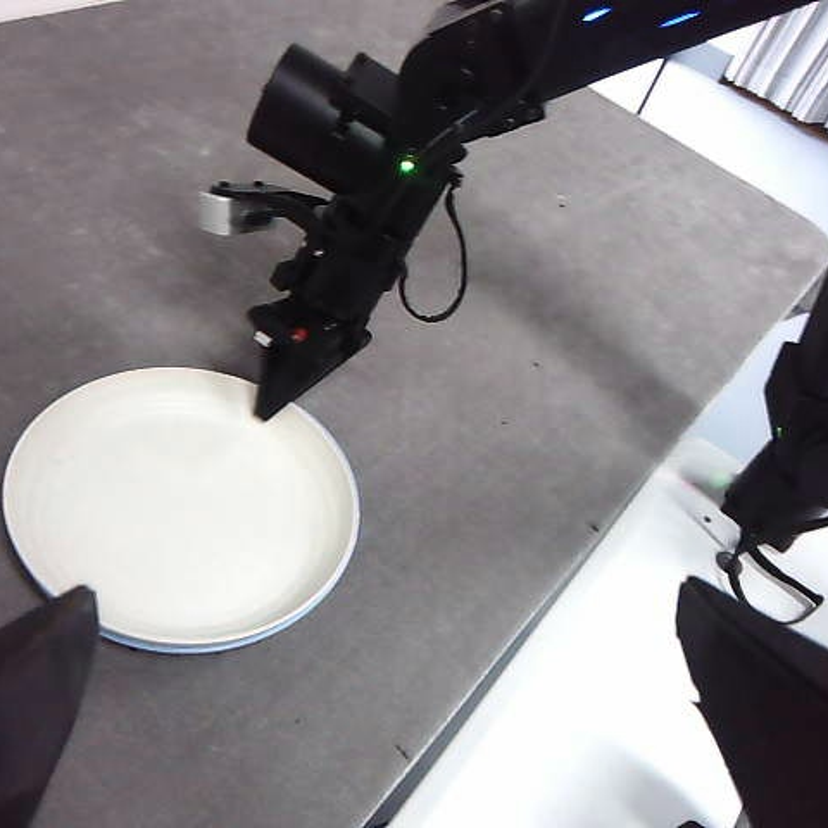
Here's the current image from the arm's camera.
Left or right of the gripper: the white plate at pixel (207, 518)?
Going by the photo, left.

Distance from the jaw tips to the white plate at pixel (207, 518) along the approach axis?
Approximately 33.5cm.

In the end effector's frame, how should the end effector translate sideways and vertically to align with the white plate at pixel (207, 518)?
Move 11.6cm left and 16.3cm down.

